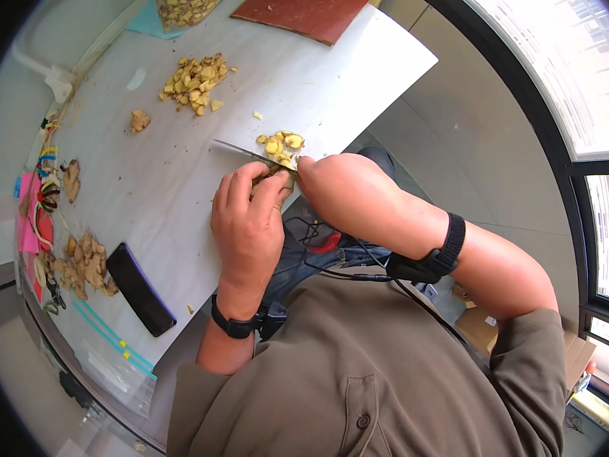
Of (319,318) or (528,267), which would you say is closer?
(528,267)

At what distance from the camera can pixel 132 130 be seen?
27.7 cm

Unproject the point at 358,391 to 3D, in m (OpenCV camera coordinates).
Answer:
(0.043, 0.138, 0.159)

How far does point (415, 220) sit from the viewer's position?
209 mm

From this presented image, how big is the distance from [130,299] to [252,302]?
887mm

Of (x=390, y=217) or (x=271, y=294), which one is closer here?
(x=390, y=217)

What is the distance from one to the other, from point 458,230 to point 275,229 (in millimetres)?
205

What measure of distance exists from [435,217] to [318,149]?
181 mm

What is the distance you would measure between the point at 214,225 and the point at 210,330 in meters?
0.169

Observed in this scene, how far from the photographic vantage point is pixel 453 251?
19.5cm

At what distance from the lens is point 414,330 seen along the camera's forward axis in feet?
0.759

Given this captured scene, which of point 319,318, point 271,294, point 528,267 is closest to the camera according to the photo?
point 528,267

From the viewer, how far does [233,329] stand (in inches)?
11.53

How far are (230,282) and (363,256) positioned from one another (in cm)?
35.3

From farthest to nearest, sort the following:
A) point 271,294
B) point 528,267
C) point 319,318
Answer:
point 271,294 > point 319,318 > point 528,267

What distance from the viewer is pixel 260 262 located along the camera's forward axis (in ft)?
0.842

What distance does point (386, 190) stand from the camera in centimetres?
22.4

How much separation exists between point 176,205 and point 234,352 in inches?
9.19

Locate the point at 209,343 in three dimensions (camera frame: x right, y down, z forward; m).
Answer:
(-0.149, 0.178, 0.311)

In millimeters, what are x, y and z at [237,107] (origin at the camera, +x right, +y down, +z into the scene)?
(-100, -175, 299)

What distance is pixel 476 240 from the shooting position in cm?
19.2

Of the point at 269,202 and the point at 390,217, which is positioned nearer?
the point at 390,217

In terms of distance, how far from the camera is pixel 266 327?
0.326 m
